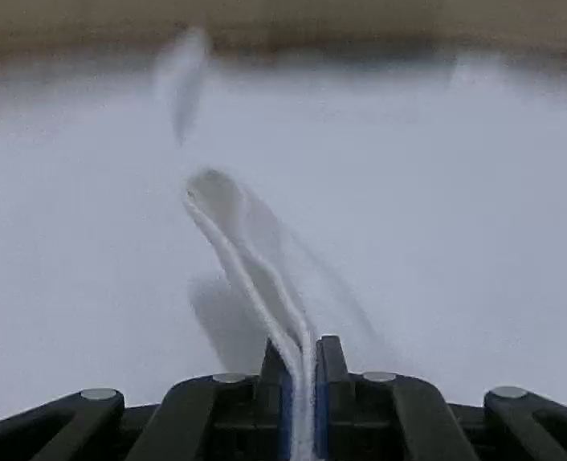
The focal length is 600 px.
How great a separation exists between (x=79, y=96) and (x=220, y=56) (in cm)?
10.2

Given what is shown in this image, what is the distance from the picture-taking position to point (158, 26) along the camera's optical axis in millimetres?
388

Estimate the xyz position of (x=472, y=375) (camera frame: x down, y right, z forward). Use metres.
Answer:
(0.060, 0.078, 0.234)

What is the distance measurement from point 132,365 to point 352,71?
0.261m

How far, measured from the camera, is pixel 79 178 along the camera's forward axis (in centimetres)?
31.0

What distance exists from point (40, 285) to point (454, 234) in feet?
0.669

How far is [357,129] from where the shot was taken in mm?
356

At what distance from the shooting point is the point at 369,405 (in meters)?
0.106

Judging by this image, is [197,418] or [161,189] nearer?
[197,418]

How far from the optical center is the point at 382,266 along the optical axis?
0.917ft

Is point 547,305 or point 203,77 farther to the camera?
point 203,77

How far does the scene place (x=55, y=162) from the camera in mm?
318

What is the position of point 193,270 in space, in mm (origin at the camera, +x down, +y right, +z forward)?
(18, -41, 270)

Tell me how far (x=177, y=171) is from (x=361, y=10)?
17.9 centimetres

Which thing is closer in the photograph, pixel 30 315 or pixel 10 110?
pixel 30 315

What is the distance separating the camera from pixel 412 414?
92 mm

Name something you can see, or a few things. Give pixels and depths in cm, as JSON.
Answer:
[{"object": "white garment", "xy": [450, 212], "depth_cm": 31.1}]

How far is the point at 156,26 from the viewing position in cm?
38.8
